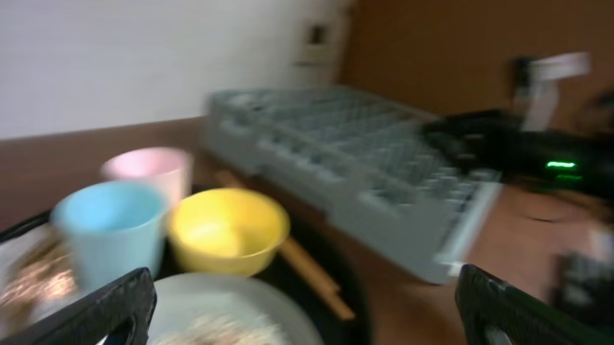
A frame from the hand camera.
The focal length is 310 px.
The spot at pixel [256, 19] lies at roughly 76 centimeters from the camera.
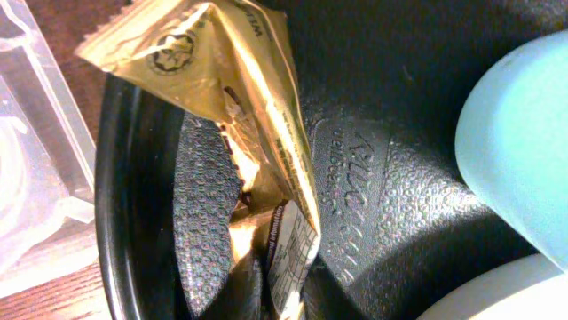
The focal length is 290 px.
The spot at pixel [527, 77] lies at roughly 7 centimeters from the camera.
